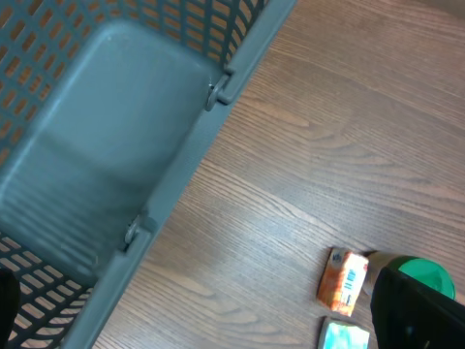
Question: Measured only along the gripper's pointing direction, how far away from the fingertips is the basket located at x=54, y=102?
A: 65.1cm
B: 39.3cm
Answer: B

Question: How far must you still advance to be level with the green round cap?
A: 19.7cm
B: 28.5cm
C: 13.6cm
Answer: A

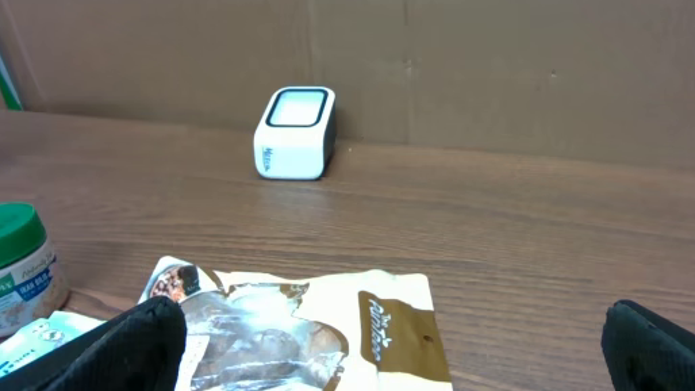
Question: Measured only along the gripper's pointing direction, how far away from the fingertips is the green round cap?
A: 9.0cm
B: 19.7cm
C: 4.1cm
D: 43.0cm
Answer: B

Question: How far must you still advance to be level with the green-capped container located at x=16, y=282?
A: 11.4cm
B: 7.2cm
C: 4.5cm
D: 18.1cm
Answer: D

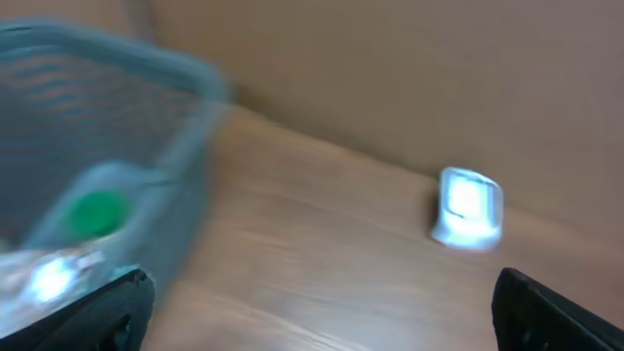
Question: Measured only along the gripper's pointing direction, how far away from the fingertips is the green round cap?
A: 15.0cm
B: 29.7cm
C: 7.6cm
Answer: B

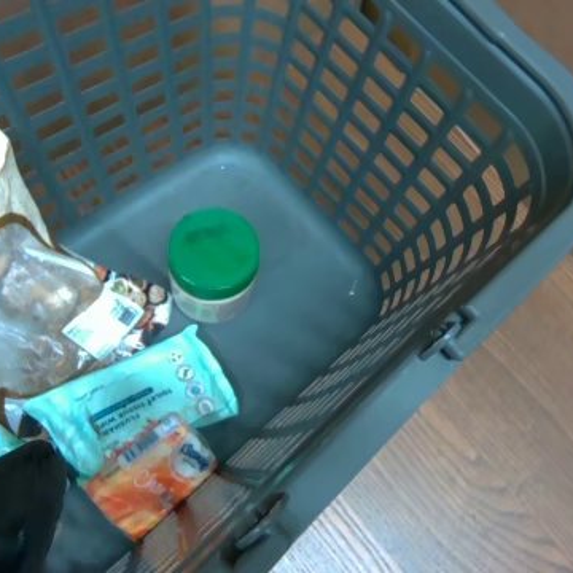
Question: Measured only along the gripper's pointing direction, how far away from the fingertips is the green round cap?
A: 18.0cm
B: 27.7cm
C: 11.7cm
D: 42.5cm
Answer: B

